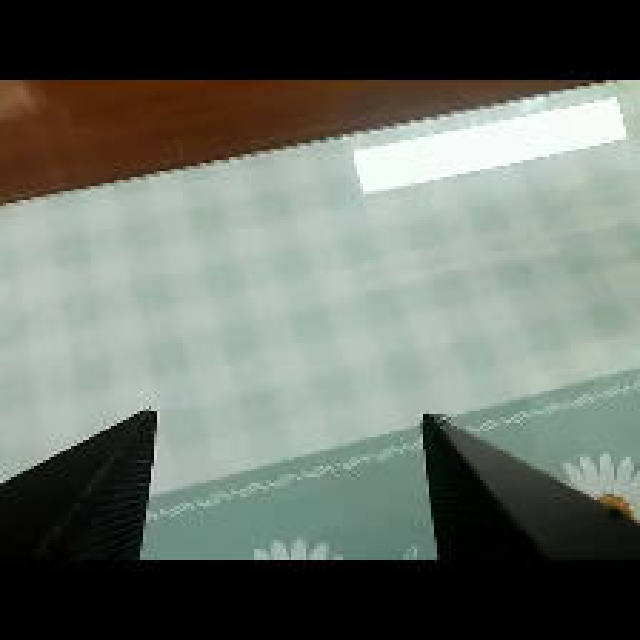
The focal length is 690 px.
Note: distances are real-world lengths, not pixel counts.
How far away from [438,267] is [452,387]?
0.140 m

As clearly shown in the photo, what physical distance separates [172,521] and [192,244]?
0.300 meters

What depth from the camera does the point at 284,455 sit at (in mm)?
665

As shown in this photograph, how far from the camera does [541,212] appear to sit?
31.17 inches

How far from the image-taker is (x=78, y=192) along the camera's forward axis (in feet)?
2.584

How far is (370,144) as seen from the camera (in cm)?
82.7

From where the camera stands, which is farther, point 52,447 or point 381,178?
point 381,178

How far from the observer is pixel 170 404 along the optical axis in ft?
2.241

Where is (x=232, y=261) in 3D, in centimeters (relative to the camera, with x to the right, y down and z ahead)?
(-7.1, -7.6, 75.2)

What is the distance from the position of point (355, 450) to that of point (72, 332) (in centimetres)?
31.5

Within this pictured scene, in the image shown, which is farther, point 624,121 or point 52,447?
point 624,121

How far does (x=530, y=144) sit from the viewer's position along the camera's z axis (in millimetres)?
834

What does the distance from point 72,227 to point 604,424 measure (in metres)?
0.602

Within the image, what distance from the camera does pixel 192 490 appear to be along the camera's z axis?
64.8cm

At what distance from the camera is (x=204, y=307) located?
0.728m

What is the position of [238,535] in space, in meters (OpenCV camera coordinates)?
(-0.055, 0.189, 0.632)

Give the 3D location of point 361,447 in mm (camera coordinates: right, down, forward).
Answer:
(62, 114, 671)

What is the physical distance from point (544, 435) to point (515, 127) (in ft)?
1.288

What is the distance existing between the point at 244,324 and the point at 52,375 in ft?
0.658

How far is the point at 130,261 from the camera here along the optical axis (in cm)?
74.9
